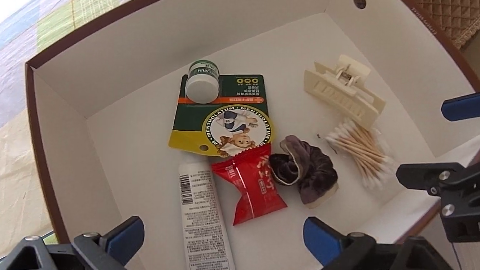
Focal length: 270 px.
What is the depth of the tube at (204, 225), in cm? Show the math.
Physical size: about 3.7 cm
Endpoints: (182, 228), (224, 223)
Size in pixels = sqrt((224 - 182)^2 + (228 - 223)^2) = 42 px
Distance = focal length * physical size / size in pixels = 270 * 3.7 / 42 = 23.8 cm
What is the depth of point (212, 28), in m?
0.257
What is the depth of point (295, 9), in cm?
28.6
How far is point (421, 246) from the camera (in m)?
0.074
